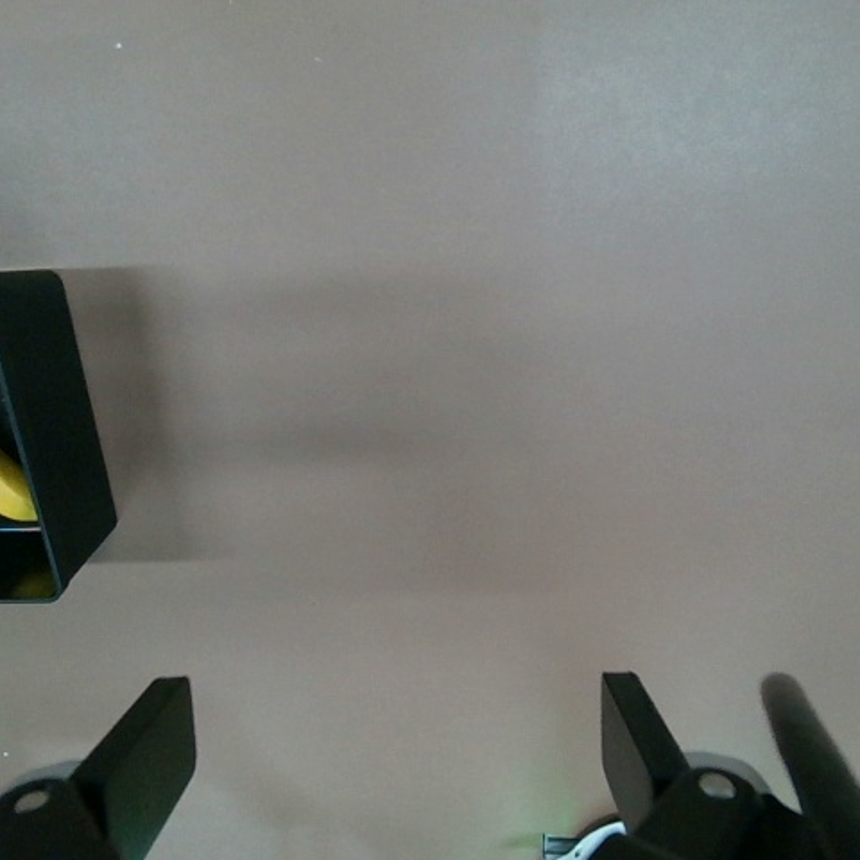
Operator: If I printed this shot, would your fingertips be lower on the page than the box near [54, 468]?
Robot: Yes.
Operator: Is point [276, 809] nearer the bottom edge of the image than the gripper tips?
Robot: Yes.
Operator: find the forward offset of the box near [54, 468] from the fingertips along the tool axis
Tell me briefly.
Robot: 34.0 cm or so.
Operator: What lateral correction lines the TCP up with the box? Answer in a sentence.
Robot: It's 26.8 cm to the left.
